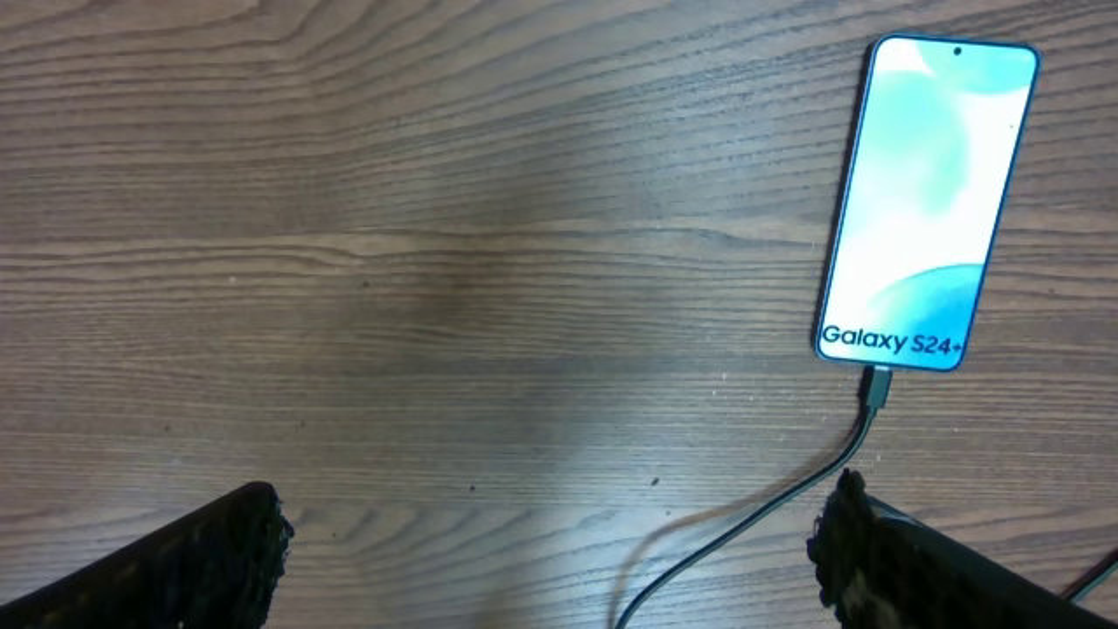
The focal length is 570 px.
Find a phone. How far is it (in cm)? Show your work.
Position in the image: (949, 86)
Opposite edges: (894, 366), (959, 41)
Apparent size = sqrt((959 - 894)**2 + (366 - 41)**2) = 331 px
True size ~ 15.7 cm
Distance = focal length * true size / apparent size = 570 * 15.7 / 331 = 27.0 cm
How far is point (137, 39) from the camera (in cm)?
28.8
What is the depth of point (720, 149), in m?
0.283
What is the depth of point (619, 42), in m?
0.275
